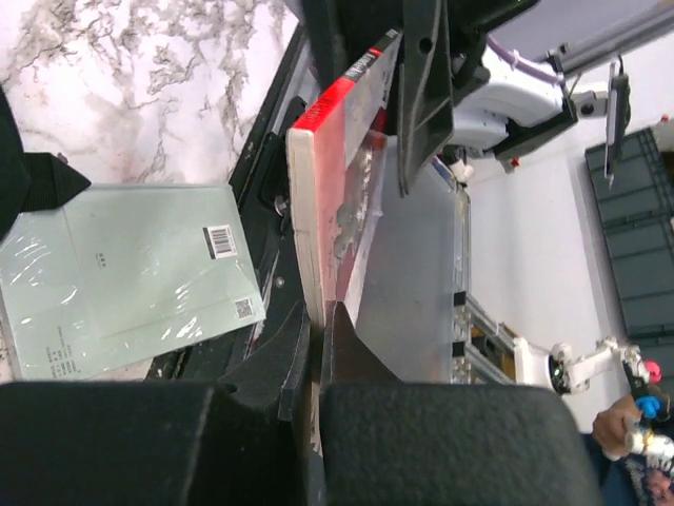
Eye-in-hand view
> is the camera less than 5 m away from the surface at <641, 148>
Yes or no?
yes
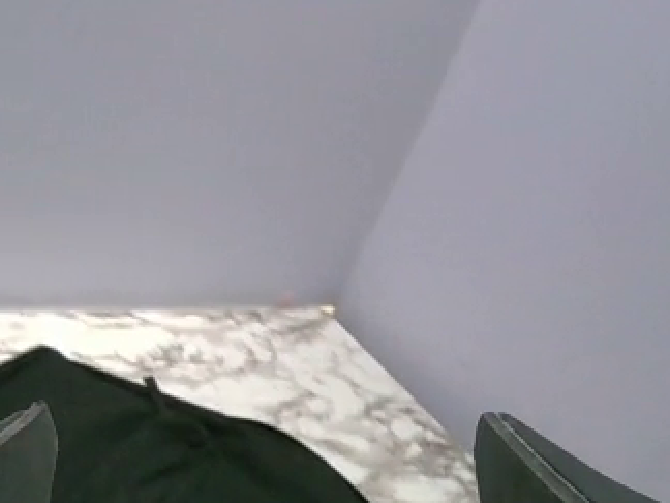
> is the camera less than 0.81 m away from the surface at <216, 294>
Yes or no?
no
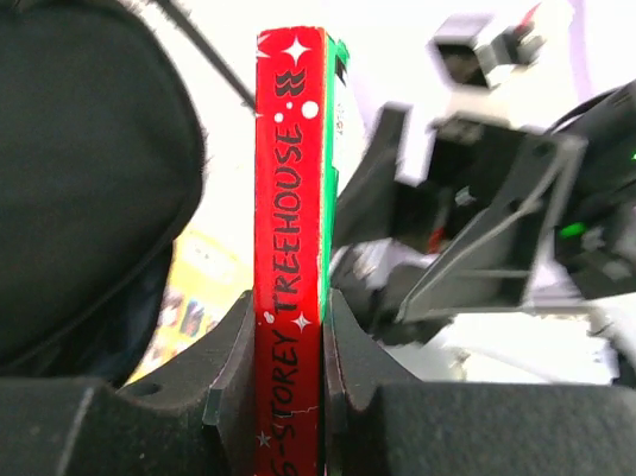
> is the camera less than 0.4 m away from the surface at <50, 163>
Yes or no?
yes
